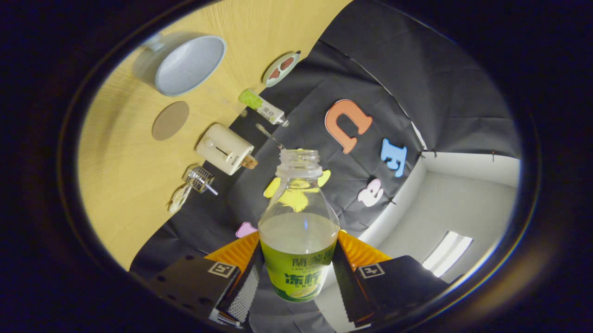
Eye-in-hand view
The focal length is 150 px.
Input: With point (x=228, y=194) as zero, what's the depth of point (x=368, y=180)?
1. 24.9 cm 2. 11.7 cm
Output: 1
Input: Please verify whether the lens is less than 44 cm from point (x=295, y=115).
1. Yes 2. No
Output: 2
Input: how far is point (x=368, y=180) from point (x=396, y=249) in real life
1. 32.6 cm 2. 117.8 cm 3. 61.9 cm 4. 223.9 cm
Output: 2
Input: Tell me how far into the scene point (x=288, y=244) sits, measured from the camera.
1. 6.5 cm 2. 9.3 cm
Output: 2
